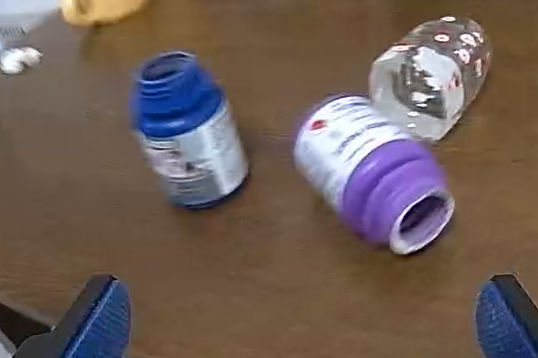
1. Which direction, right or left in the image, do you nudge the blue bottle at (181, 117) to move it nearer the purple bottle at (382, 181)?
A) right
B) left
A) right
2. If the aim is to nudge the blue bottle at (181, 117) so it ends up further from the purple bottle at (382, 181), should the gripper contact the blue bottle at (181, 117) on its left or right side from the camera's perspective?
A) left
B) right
B) right
